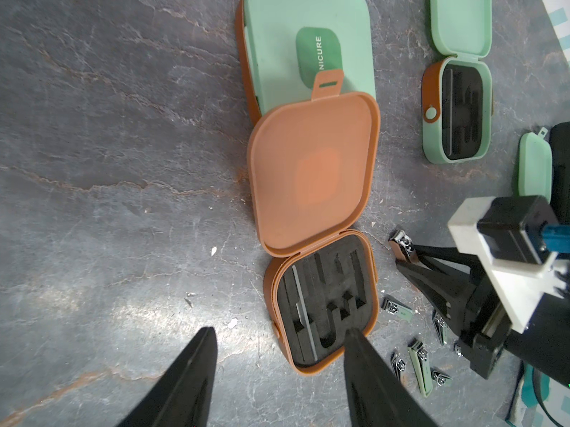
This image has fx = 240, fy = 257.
Is the black foam insert past the 0.33 m mark from the gripper's fingertips when measured in a straight line? Write 1 for yes and 0 for no.
Answer: 0
Toward the brown case at (314, 173) in the image: is the closed mint case at (306, 48) moved up or down?
Answer: down
Suppose the closed mint case at (306, 48) doesn't move. Would the gripper need to move left to come in line with it? Write 1 for yes and 0 for no.
Answer: 0
